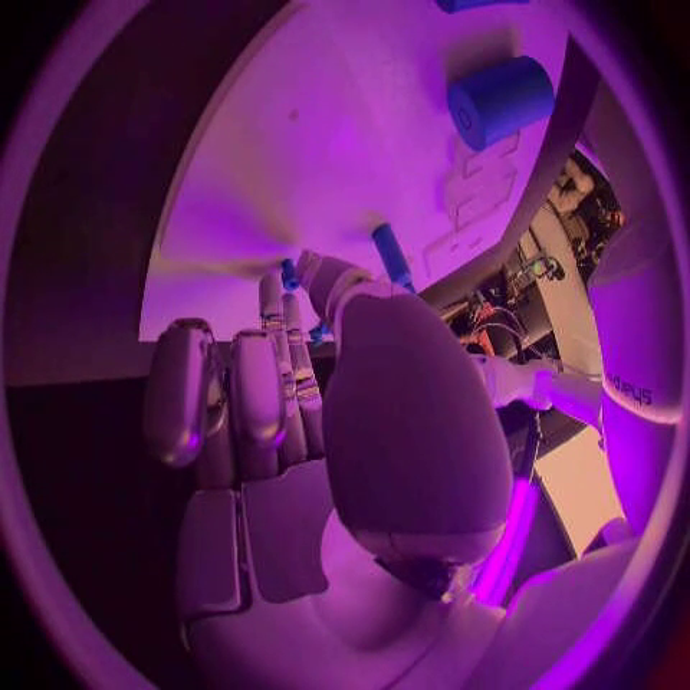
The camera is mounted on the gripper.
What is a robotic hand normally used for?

It is used for grasping and handling objects.

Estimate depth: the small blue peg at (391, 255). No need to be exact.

13 cm

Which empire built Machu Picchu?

The Inca Empire

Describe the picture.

Under purple light, a robotic hand reaches toward a pale board with blue cylinders on it, with cluttered equipment off to the right.

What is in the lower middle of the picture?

It is a robotic hand with jointed fingers and a large thumb.

